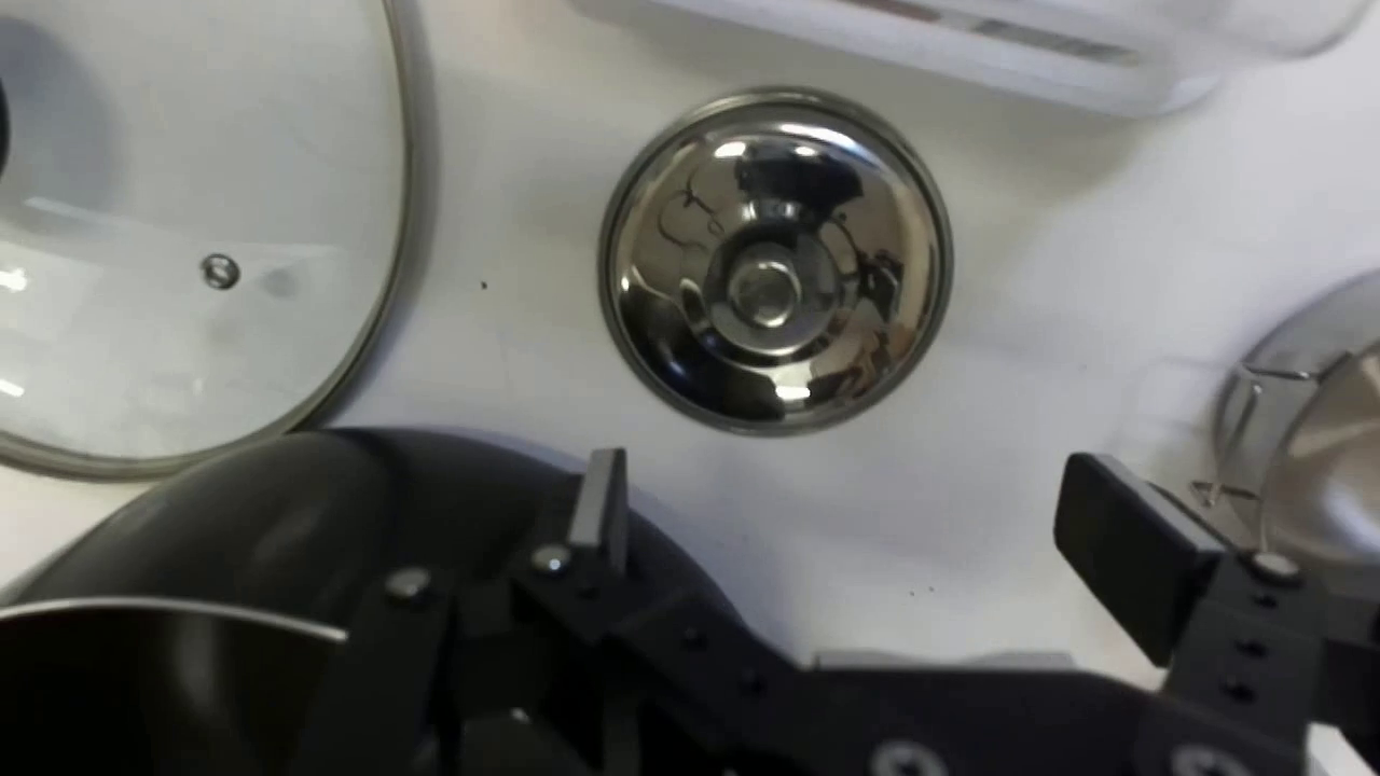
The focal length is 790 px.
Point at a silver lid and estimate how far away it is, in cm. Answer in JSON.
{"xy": [776, 356], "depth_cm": 22.1}
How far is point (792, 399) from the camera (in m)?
0.226
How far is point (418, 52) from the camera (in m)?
0.207
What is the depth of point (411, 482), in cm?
18.8
